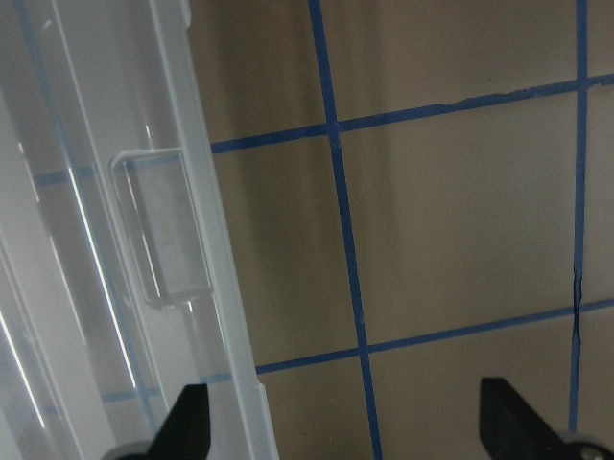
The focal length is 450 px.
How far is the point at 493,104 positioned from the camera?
418mm

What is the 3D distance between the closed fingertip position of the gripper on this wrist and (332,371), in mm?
345

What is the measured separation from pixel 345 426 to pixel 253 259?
232 mm

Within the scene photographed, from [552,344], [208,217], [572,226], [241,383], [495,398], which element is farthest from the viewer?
[552,344]

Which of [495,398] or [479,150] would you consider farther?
[479,150]

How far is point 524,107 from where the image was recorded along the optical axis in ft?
1.381

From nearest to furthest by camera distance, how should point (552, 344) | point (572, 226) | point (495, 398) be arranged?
1. point (495, 398)
2. point (572, 226)
3. point (552, 344)

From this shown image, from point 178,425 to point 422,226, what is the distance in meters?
0.366

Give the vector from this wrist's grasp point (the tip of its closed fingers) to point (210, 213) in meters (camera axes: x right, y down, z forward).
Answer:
(-0.062, -0.066, 0.066)

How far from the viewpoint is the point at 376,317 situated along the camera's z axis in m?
0.475

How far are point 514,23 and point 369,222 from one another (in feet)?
0.726

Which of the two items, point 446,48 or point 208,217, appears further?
point 446,48

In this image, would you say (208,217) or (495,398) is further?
(208,217)

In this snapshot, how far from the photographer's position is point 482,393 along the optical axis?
144 mm

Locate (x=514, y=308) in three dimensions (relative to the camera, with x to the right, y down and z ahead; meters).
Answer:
(0.224, 0.085, 0.485)

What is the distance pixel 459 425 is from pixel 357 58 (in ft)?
1.398

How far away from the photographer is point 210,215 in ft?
0.742

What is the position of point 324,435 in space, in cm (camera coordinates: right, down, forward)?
(1.8, 23.8, 51.6)

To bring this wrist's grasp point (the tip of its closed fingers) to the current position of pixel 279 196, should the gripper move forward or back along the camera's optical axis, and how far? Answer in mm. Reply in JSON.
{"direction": "forward", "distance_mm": 268}

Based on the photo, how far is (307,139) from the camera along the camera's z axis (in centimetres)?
41.4

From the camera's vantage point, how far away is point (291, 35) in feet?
1.269

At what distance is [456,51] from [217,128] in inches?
8.91

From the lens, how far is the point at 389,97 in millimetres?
408

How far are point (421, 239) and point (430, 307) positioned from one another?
7.8cm

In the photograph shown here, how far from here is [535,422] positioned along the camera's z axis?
11.5cm

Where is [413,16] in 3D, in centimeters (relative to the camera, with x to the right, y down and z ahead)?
(9.2, -18.7, 39.0)

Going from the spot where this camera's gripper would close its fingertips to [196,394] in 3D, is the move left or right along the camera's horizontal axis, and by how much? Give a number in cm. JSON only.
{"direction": "left", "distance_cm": 4.6}
